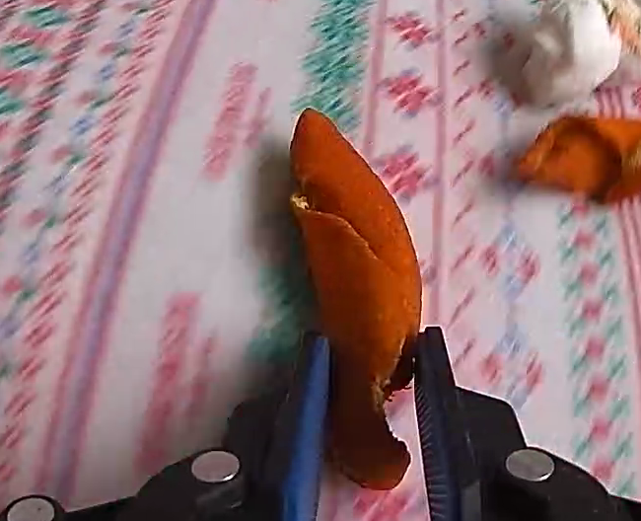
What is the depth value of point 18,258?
Roughly 0.132 metres.

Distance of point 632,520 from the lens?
Its depth is about 0.070 metres.

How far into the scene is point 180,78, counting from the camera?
That's 0.163 metres.

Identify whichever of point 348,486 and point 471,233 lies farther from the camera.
Point 471,233, by depth.

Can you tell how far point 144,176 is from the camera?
About 0.147 metres from the camera.

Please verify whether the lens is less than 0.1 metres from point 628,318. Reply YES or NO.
NO

